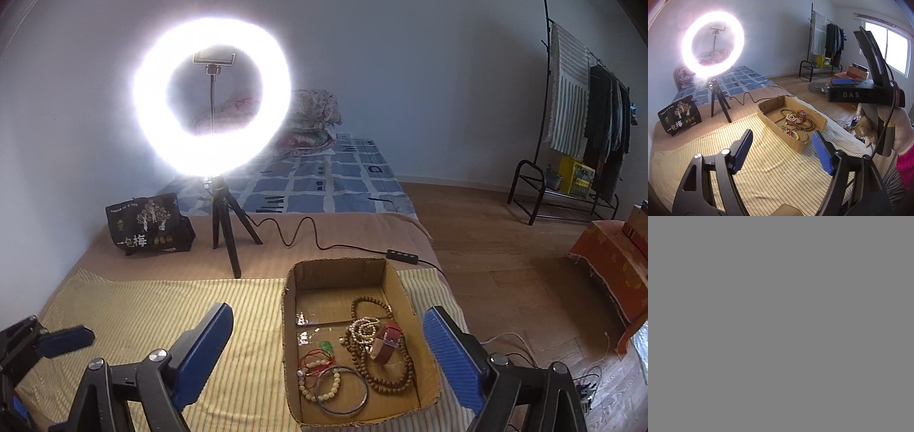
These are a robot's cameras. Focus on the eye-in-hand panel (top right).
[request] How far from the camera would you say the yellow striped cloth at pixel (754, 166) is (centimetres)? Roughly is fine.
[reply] 27cm
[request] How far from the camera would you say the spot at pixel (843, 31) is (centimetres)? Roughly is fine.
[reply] 173cm
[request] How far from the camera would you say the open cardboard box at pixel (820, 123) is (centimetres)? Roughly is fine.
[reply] 41cm
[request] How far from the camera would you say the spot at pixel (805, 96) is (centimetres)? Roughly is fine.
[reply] 139cm
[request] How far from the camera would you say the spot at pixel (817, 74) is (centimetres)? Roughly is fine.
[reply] 242cm
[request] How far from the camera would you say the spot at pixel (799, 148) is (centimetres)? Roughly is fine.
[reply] 30cm
